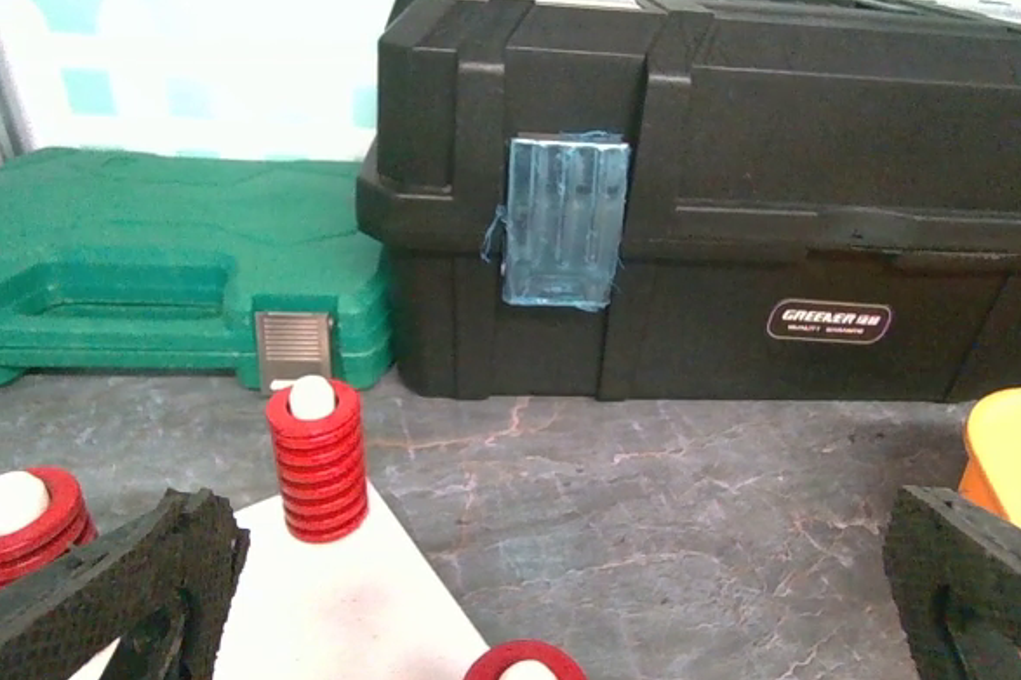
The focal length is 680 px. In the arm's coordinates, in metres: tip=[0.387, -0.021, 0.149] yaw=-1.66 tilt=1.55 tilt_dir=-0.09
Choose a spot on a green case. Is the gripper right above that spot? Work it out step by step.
Green case: at (143, 260)
Where the gripper would land: below the picture
Gap right in the picture: about -0.209 m
Gap up in the picture: about 0.234 m
Picture right, in the arm's axes = (cos(yaw), sin(yaw)) = (cos(-1.66), sin(-1.66)) = (-0.089, -0.996)
Picture up, in the arm's axes = (-sin(yaw), cos(yaw)) = (0.996, -0.089)
Move = gap right * picture right + gap up * picture up = -0.209 * (-0.089, -0.996) + 0.234 * (0.996, -0.089) = (0.252, 0.187) m
Goal = tip + move = (0.387, -0.021) + (0.252, 0.187) = (0.639, 0.166) m
Distance to move = sqrt(0.252^2 + 0.187^2) = 0.314 m
Lined up (within 0.02 m)? 0.314 >= 0.02, so no
